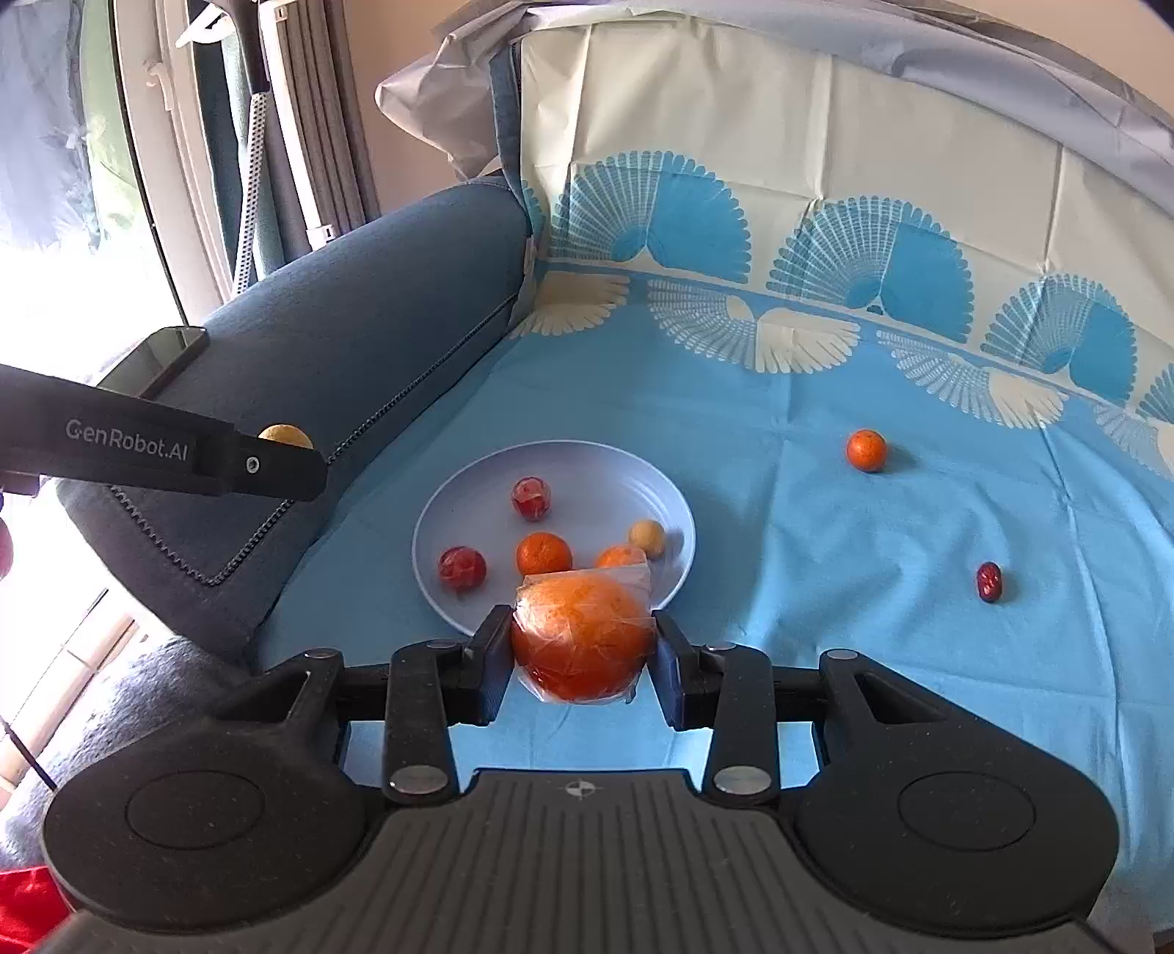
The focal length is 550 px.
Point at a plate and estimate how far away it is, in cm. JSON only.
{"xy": [601, 488], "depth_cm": 43.3}
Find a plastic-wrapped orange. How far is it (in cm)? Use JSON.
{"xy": [580, 627], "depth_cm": 12.3}
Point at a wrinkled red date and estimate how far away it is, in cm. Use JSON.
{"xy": [988, 577], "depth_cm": 33.1}
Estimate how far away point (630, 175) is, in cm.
61.1
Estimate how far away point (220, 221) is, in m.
0.77
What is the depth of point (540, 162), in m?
0.64
